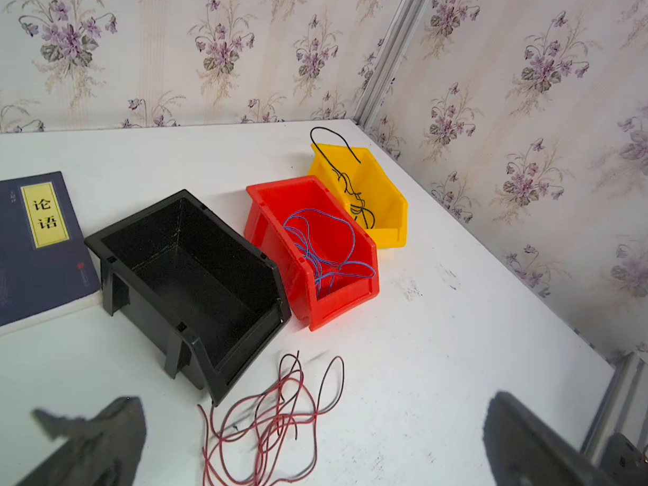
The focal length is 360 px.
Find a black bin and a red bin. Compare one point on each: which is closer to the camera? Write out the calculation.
Black bin: at (196, 286), depth ≈ 41.7 cm
Red bin: at (281, 198), depth ≈ 50.1 cm
Compare the depths: 41.7 < 50.1
Closer: black bin
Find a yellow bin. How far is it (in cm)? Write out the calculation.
Location: (383, 198)
Opposite edges: (322, 144), (406, 235)
Size in pixels = √((406 - 322)² + (235 - 144)²) = 124 px
True size ≈ 19.7 cm
Depth = focal length × true size / size in pixels = 360 × 19.7 / 124 = 57.2 cm
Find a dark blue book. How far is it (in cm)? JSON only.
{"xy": [5, 262], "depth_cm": 35.4}
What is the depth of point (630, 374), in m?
0.592
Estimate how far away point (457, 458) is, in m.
0.388
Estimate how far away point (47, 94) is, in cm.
51.8
